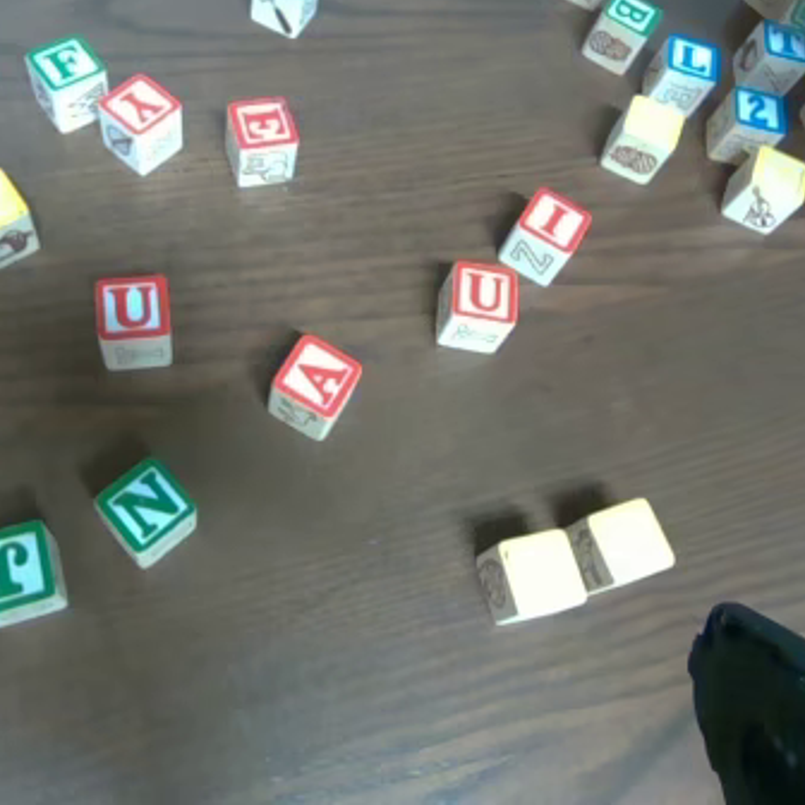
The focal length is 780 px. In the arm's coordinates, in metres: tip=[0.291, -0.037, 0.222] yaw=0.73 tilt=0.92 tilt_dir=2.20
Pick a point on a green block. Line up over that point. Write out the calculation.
Green block: pixel (147, 509)
Where the gripper would land: (228, 721)
Gap right in the image ≈ -0.036 m
Gap up in the image ≈ 0.074 m
Image right, in the arm's axes = (cos(yaw), sin(yaw)) = (cos(0.73), sin(0.73)) = (0.745, 0.667)
Image up, in the arm's axes = (-sin(yaw), cos(yaw)) = (-0.667, 0.745)
Move = gap right × image right + gap up × image up = -0.036 × (0.745, 0.667) + 0.074 × (-0.667, 0.745) = (-0.076, 0.031) m
Goal = tip + move = (0.291, -0.037) + (-0.076, 0.031) = (0.215, -0.006) m
Distance to move = √((-0.076)² + 0.031²) = 0.082 m
Lined up to begin with (within 0.02 m)? 0.082 ≥ 0.02, so no
